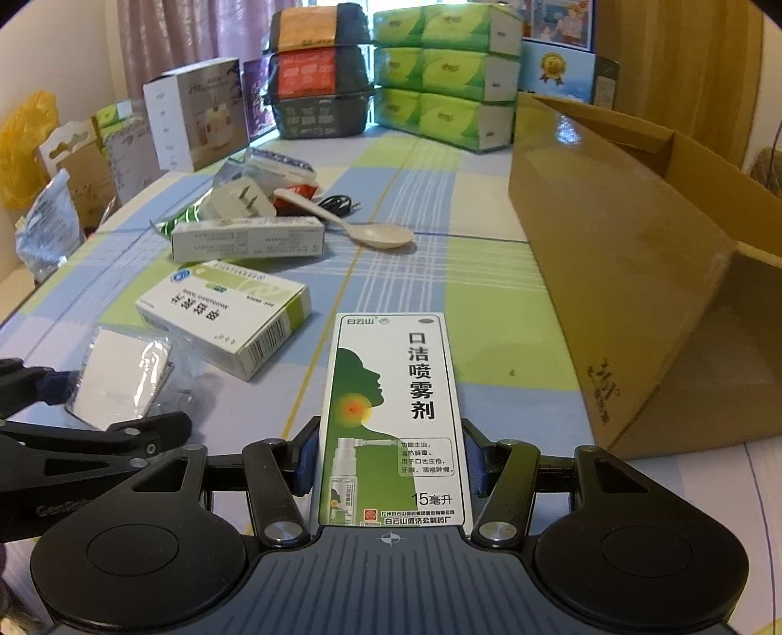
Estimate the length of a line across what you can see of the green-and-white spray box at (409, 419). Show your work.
Physical size ≈ 5.1 cm
Edge pixels: (320, 420), (460, 419)
Apparent size = √((460 − 320)² + (420 − 419)²) = 140 px
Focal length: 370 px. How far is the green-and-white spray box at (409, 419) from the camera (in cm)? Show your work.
Distance = focal length × physical size ÷ apparent size = 370 × 5.1 ÷ 140 = 13.5 cm
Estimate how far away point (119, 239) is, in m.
0.366
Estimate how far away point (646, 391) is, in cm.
12.7
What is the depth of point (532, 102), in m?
0.263
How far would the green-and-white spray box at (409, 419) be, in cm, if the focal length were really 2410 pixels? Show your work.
Distance = focal length × physical size ÷ apparent size = 2410 × 5.1 ÷ 140 = 87.8 cm
